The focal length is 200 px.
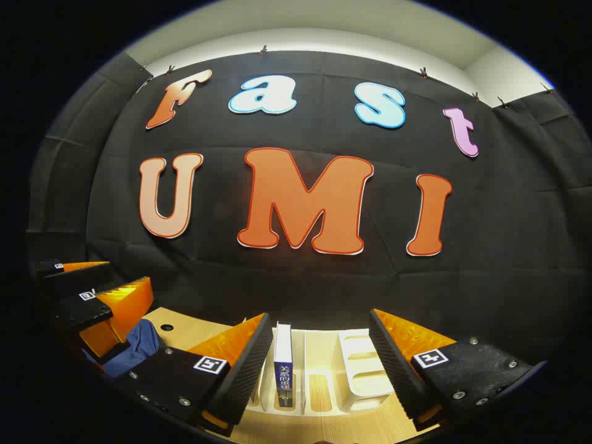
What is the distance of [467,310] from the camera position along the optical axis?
0.560 metres

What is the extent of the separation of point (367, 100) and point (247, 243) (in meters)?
0.619

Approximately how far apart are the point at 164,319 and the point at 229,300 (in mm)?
320

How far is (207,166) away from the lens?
513mm

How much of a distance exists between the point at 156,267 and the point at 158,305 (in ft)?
0.656

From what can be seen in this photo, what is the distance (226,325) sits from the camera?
57.4 centimetres

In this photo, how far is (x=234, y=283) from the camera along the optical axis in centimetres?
54.6

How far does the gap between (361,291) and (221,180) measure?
0.532m

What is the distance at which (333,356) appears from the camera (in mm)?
360

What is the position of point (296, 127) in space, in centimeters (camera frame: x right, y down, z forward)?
(-0.2, -30.1, 51.2)

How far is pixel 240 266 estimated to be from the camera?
0.538 meters

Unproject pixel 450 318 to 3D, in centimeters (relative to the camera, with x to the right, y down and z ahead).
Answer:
(63.6, 43.2, 56.0)

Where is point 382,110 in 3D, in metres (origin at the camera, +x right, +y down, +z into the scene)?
(0.266, -0.413, 0.517)

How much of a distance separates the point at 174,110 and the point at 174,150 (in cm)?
20.6

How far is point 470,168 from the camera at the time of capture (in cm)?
53.7

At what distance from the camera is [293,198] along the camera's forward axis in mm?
507

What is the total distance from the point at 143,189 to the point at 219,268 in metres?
0.402

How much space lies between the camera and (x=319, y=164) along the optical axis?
20.00 inches
